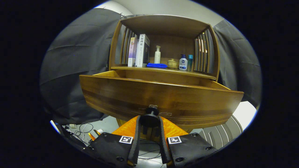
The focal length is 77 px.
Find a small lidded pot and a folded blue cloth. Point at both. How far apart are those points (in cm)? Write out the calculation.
Small lidded pot: pixel (172, 63), depth ≈ 50.1 cm
Folded blue cloth: pixel (156, 65), depth ≈ 48.2 cm
Offset across the image ≈ 11.5 cm
Depth offset = 50.1 − 48.2 = 1.9 cm
Straight-line distance = √(offset across the image² + depth offset²) = √(11.5² + 1.9²) = 11.7 cm
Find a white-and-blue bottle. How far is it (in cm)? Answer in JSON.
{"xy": [183, 62], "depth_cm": 50.1}
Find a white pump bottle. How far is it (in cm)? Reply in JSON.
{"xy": [157, 55], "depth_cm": 51.6}
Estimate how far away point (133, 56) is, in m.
0.458
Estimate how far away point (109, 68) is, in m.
0.349
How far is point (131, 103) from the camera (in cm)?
16.9
